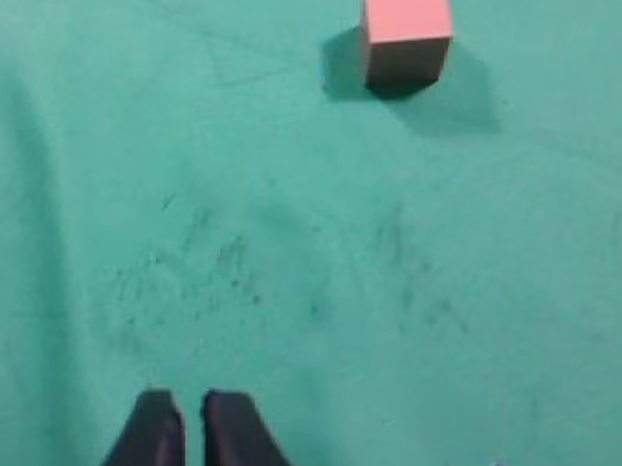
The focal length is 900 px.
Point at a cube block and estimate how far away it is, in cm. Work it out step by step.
Position in the image: (404, 8)
Opposite edges: (364, 35), (452, 30)
Size in the image = √((452 - 364)² + (35 - 30)²) = 88 px
Actual size ≈ 3.4 cm
Depth = focal length · actual size / size in the image = 900 · 3.4 / 88 = 34.8 cm
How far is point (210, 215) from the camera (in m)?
0.358
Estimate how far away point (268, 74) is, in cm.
38.3
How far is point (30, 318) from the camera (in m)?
0.347
